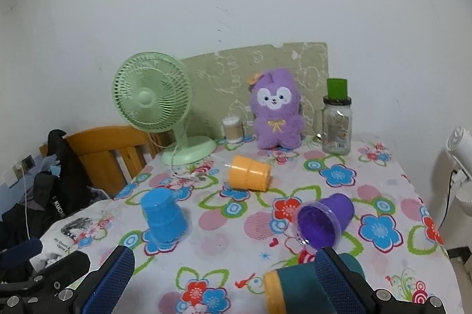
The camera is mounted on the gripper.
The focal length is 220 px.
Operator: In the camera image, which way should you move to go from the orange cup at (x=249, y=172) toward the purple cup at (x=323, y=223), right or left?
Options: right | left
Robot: right
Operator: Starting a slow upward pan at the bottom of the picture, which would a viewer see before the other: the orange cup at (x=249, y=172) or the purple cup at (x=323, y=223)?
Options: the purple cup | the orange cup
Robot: the purple cup
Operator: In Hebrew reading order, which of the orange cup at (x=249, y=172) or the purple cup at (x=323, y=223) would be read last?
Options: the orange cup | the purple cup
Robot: the orange cup
